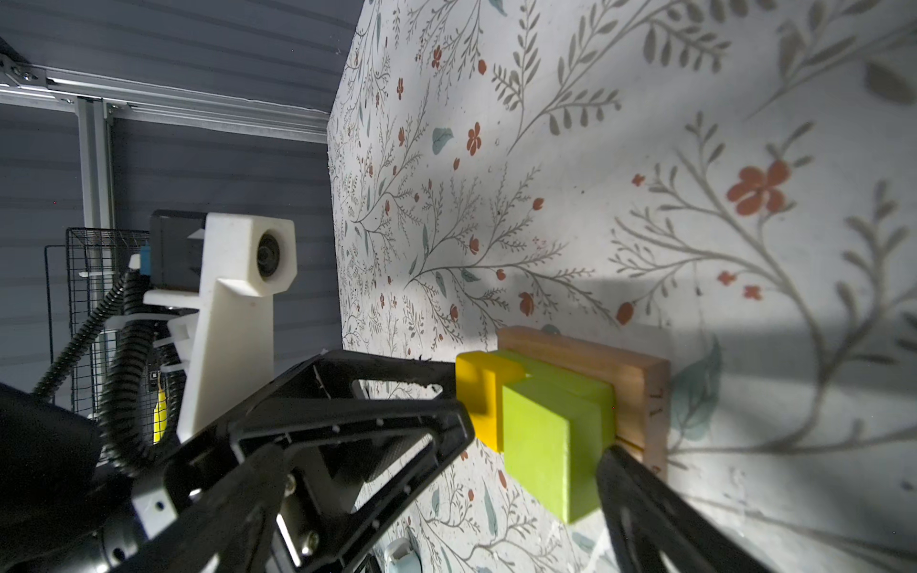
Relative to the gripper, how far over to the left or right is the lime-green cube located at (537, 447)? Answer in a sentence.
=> Measured left/right from the fingertips, the lime-green cube located at (537, 447) sits 31 mm to the right.
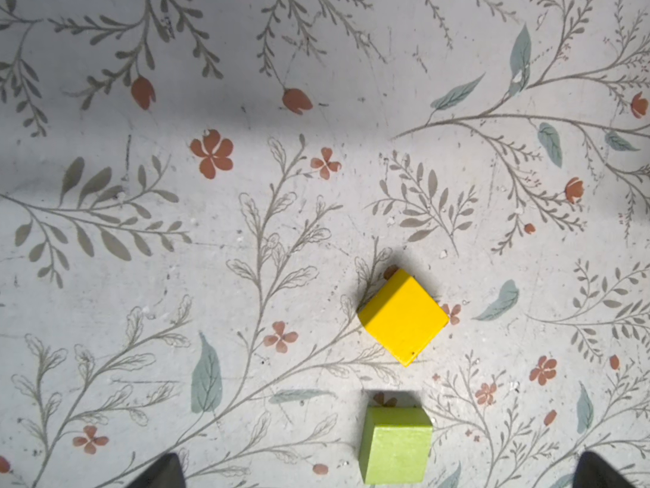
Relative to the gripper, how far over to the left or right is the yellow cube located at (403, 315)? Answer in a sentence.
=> Measured left/right from the fingertips, the yellow cube located at (403, 315) sits 13 mm to the right.
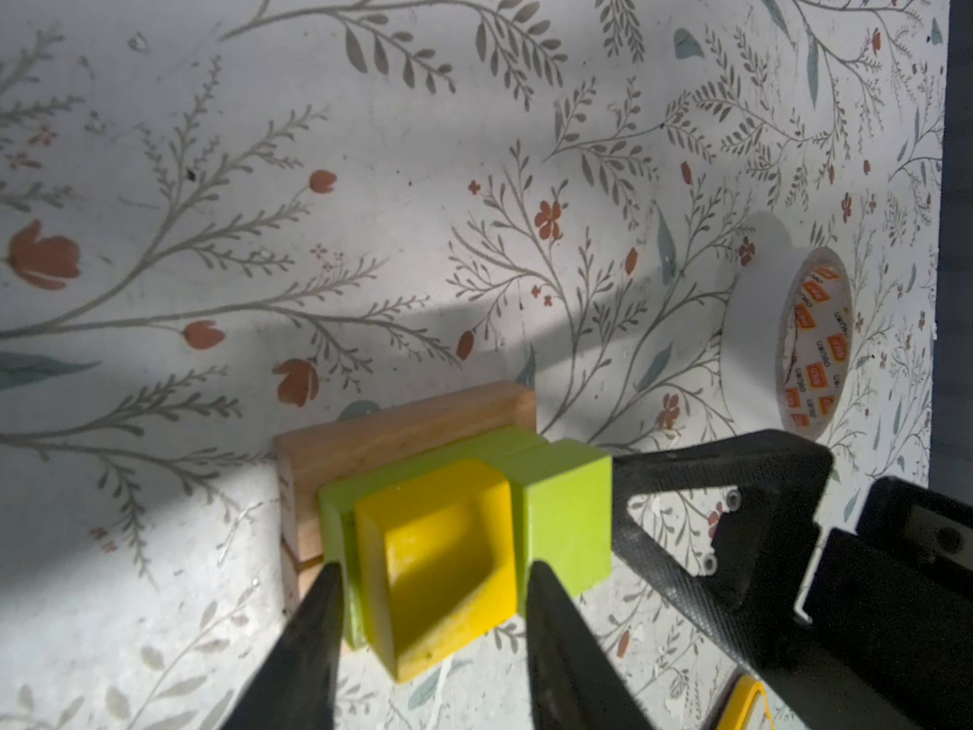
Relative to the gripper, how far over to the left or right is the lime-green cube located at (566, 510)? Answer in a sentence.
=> Measured left/right from the fingertips, the lime-green cube located at (566, 510) sits 32 mm to the right.
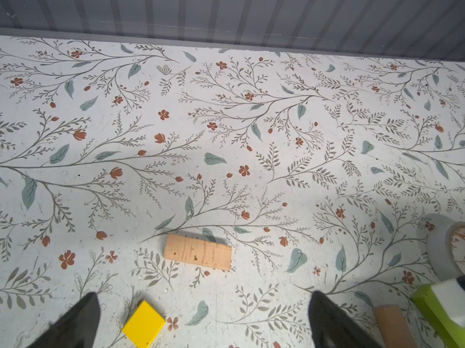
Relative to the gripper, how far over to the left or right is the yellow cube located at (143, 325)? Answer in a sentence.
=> Measured left/right from the fingertips, the yellow cube located at (143, 325) sits 56 mm to the left.
